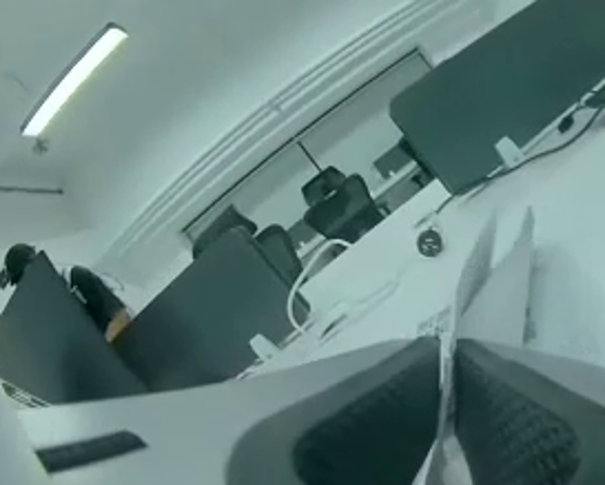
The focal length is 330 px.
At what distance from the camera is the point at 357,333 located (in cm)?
49.2

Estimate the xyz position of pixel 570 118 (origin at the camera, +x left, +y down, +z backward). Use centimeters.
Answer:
(-48.4, -22.3, -45.4)

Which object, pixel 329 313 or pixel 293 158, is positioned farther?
pixel 293 158

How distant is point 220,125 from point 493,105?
319.3cm

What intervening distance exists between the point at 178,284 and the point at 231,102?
2941mm

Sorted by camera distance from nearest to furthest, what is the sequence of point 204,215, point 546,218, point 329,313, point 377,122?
1. point 546,218
2. point 329,313
3. point 377,122
4. point 204,215

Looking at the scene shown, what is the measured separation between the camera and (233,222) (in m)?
1.515

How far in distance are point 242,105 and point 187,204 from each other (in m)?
1.290

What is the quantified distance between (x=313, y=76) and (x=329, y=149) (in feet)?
3.056

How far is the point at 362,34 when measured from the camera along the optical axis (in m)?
2.838

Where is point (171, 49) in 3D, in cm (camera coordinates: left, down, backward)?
(143.1, -180.0, -319.2)

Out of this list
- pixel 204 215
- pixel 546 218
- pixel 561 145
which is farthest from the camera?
pixel 204 215

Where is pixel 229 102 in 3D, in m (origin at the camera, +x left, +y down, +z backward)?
(0.778, -1.316, -3.294)

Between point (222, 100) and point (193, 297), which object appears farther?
point (222, 100)

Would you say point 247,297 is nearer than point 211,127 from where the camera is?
Yes

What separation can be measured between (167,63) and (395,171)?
2.593 metres

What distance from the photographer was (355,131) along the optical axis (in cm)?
373.8

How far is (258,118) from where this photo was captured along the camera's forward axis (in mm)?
3367

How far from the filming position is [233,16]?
302.6 centimetres

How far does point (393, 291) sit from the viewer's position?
1.717 feet

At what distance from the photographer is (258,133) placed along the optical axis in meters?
3.539

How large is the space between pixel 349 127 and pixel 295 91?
809 mm

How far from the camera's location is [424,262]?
0.519 metres
